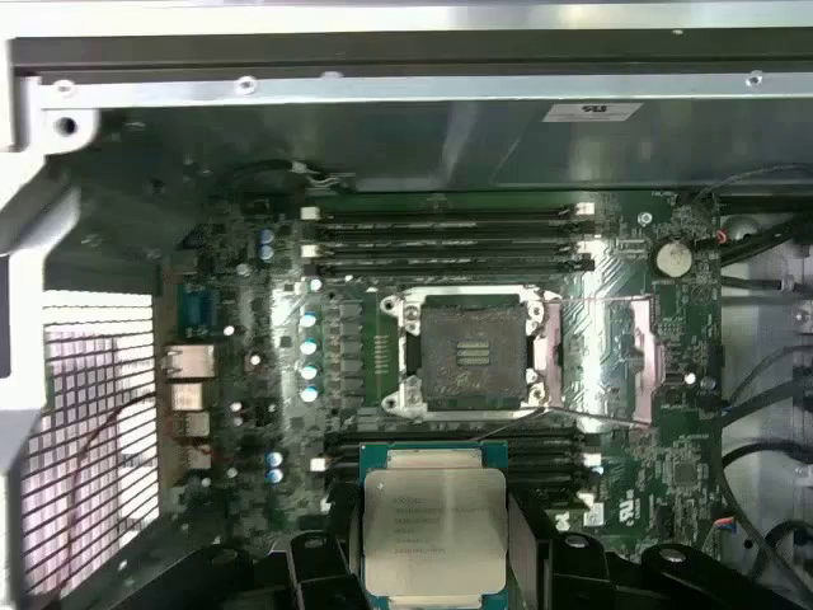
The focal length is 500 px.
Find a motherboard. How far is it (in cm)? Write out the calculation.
Location: (546, 323)
Edges: (168, 374), (719, 374)
Size in pixels = 719 - 168 = 551 px
True size ~ 30.5 cm
Depth = focal length * true size / size in pixels = 500 * 30.5 / 551 = 27.7 cm
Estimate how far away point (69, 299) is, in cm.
17.9
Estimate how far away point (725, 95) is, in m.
0.138
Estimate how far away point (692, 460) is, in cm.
28.8
